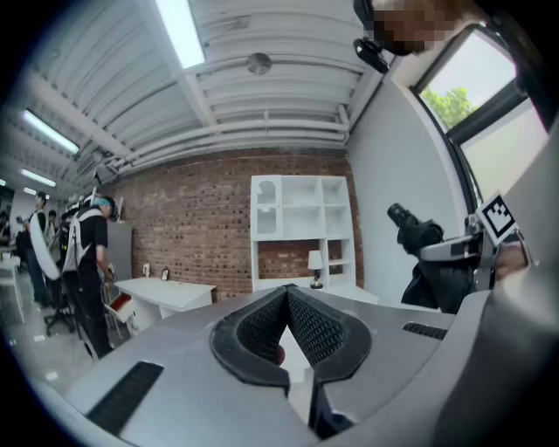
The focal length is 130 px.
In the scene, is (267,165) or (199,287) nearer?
(199,287)

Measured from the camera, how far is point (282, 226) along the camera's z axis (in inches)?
47.58

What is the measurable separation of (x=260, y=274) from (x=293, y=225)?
67.6 centimetres

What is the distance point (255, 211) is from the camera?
1.226 metres

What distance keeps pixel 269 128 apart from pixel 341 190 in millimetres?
1198

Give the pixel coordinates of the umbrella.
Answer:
(431,265)

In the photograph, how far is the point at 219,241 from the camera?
1.482 meters

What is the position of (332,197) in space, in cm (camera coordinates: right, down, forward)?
(59.7, -29.4, 152.1)

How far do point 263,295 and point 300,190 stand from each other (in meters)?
1.512

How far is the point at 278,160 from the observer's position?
65.42 inches

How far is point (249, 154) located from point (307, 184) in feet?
2.976

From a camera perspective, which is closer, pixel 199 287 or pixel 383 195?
pixel 383 195

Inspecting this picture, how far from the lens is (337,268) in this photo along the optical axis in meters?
1.433

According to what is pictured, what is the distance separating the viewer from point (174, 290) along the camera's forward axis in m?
1.070

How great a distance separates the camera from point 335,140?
154.6 cm

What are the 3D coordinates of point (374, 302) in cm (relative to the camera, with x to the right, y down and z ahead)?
(71.4, 63.0, 81.4)

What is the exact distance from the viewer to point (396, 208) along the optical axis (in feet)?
0.794

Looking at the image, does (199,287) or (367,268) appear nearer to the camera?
(199,287)
